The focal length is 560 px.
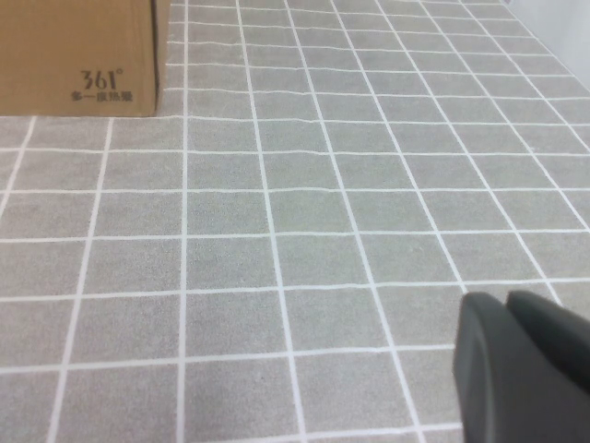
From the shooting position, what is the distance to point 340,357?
279 mm

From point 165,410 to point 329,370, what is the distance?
0.079 m

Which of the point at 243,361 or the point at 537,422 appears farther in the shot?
the point at 243,361

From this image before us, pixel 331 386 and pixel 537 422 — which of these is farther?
pixel 331 386

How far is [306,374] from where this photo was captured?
0.270 metres

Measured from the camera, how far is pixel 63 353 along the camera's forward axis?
0.268 meters

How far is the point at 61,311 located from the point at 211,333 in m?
0.077

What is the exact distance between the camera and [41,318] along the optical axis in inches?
11.08

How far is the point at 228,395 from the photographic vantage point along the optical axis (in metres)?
0.259

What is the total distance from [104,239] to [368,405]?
17.4 cm

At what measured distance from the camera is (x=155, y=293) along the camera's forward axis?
0.977 ft

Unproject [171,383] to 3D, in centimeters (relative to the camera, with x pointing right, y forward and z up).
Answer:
(-5.7, 26.1, -7.0)

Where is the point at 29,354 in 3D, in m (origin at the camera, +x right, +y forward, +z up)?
(-0.125, 0.267, -0.057)

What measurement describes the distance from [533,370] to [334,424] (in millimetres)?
182

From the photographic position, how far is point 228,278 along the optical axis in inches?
12.20

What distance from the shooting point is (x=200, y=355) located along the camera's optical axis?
0.896 ft

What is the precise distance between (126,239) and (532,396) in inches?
11.00

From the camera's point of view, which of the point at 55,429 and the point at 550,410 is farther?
the point at 55,429

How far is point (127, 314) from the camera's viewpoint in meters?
0.287

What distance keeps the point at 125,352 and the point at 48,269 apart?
7.2 cm

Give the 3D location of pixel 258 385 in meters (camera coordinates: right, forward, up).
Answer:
(-0.016, 0.264, -0.072)
